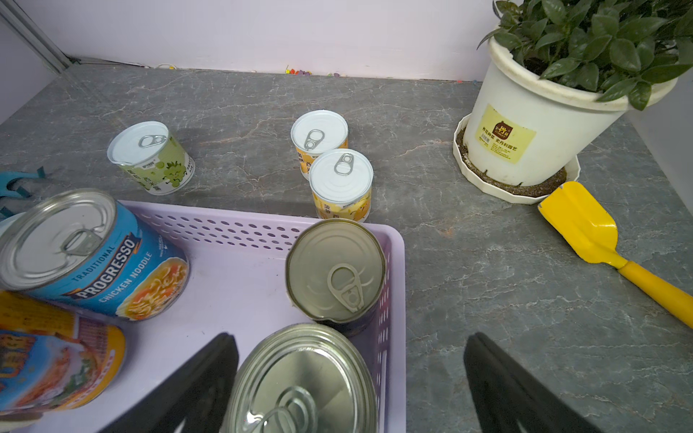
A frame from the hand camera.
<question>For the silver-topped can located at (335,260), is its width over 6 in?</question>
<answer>no</answer>
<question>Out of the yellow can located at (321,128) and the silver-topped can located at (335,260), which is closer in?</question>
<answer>the silver-topped can</answer>
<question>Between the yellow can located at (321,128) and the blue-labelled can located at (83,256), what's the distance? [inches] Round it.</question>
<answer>10 in</answer>
